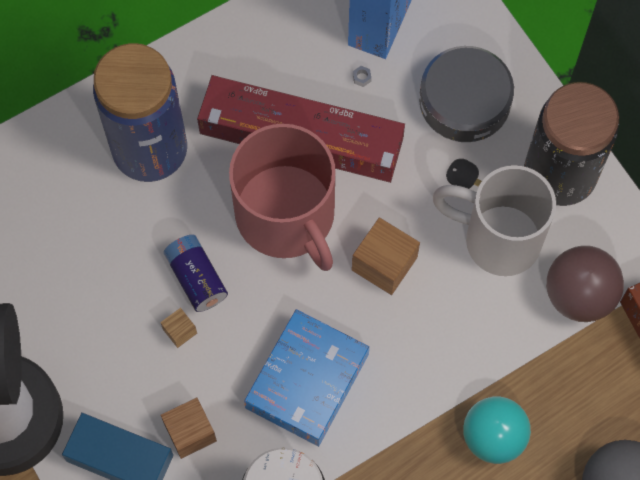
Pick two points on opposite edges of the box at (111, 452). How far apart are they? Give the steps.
Actual span ≈ 8.5 cm
Endpoints: (71, 436), (164, 473)
Span in the image = √((164 - 71)² + (473 - 436)²) = 100 px
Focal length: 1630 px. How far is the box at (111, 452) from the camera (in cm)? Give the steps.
Distance from the camera = focal length × actual span / span in the image = 1630 × 8.5 / 100 = 138.6 cm
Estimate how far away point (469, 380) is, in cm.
142.1
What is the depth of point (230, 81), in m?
1.478
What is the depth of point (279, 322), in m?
1.439
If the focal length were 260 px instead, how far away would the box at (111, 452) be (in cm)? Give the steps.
Distance from the camera = focal length × actual span / span in the image = 260 × 8.5 / 100 = 22.1 cm
